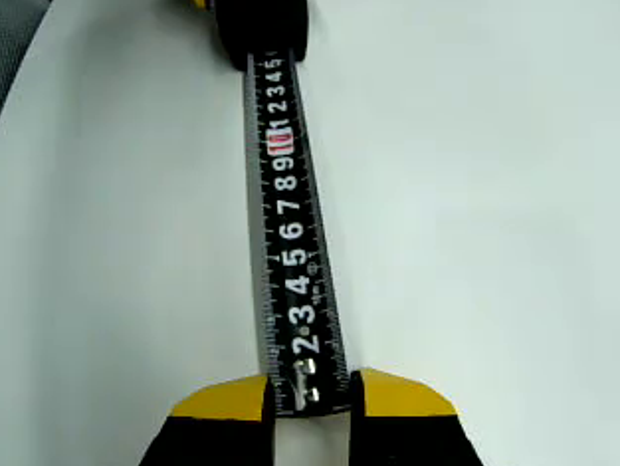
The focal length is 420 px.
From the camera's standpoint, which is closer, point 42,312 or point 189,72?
point 42,312

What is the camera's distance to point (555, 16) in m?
0.20

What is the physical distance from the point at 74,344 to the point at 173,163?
0.09 m

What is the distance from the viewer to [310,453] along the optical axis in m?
0.12

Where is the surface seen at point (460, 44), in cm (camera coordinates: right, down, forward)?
(8.0, -9.6, 19.3)

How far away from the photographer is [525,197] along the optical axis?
6.09 inches

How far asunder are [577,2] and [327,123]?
0.684 ft

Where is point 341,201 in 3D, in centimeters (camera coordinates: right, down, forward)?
(1.2, -1.2, 15.8)

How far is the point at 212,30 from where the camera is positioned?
0.704 ft

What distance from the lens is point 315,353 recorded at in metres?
0.12

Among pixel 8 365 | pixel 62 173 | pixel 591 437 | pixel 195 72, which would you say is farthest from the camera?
pixel 195 72

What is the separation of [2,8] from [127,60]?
0.16 metres

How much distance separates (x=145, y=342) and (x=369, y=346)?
77 millimetres

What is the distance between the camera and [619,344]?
4.95 inches

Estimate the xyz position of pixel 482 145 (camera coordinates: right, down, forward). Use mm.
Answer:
(74, -35, 166)

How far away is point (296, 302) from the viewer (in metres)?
0.13

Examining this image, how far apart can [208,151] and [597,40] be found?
237 millimetres

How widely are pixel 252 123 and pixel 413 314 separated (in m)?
0.10

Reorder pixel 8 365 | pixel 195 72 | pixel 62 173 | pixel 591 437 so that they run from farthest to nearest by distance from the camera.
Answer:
pixel 195 72
pixel 62 173
pixel 8 365
pixel 591 437

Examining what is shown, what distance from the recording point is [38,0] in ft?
0.87

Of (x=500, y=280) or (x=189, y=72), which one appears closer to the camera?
(x=500, y=280)

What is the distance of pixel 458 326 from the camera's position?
0.14 m

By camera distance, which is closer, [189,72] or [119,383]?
[119,383]
